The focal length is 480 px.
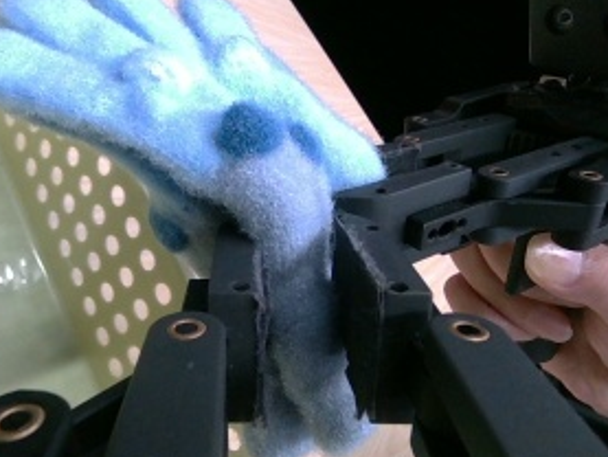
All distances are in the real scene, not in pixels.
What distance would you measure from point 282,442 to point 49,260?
17.7cm

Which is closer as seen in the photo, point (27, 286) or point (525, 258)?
point (525, 258)

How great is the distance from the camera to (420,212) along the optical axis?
13.2 cm

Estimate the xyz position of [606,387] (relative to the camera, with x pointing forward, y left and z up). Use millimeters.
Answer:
(200, -119, -63)

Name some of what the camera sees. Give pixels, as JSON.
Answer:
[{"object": "glove", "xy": [145, 82]}]

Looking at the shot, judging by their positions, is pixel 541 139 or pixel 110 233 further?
pixel 110 233

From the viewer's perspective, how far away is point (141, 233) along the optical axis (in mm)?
188

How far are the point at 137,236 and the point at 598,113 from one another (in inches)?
6.58

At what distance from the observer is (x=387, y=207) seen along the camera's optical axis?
0.390 ft

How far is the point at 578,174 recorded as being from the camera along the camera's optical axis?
0.14 metres

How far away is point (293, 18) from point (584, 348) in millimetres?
590

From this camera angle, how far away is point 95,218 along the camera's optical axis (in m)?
0.20

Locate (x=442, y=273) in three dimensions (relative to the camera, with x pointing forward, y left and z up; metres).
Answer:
(0.582, -0.162, -0.053)

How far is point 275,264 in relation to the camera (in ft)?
0.28

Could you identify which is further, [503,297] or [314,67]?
[314,67]

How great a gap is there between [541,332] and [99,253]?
183mm

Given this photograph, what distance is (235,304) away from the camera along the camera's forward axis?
0.224 feet

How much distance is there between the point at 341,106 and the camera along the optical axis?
62.6cm
